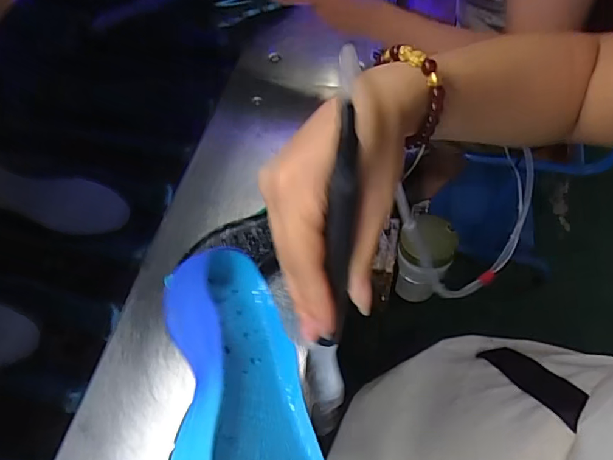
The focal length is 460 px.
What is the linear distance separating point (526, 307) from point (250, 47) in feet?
3.093

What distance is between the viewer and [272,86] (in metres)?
0.784

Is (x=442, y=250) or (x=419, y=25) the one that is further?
(x=419, y=25)

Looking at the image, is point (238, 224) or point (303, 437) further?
point (238, 224)

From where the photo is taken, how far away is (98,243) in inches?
24.52

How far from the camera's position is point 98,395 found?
1.594 feet

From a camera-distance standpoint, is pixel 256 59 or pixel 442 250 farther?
pixel 256 59

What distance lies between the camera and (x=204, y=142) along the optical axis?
2.158 ft

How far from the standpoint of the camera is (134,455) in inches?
17.78

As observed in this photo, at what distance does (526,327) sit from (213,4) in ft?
3.381

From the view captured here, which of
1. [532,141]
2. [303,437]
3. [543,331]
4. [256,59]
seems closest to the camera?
[303,437]

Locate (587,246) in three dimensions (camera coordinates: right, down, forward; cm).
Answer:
(85.1, 4.9, 140.8)

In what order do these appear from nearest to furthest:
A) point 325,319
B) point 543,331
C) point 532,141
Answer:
point 325,319
point 532,141
point 543,331

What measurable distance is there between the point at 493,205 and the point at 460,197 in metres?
0.104

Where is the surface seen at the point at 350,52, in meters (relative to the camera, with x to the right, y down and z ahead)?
(0.070, -0.281, 0.736)

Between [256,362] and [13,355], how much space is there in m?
0.372

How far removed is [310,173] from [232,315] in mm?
159

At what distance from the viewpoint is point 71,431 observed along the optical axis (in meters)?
0.472

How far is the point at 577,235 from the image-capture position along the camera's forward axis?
4.570ft

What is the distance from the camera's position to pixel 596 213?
1.373 m

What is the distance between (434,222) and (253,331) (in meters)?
0.343

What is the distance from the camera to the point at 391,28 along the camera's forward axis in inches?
26.36

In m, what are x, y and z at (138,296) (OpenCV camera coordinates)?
(-0.196, 0.077, 0.543)
